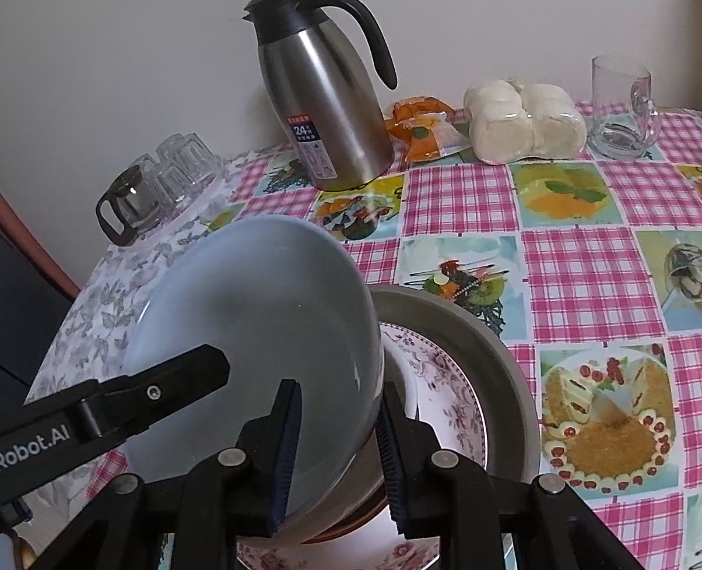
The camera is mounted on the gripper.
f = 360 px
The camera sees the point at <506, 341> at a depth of 25.9 cm.
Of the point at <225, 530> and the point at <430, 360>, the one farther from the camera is the point at <430, 360>.
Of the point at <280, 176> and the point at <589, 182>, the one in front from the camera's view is the point at <589, 182>.
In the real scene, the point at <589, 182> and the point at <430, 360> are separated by 29.4 cm, point to point.
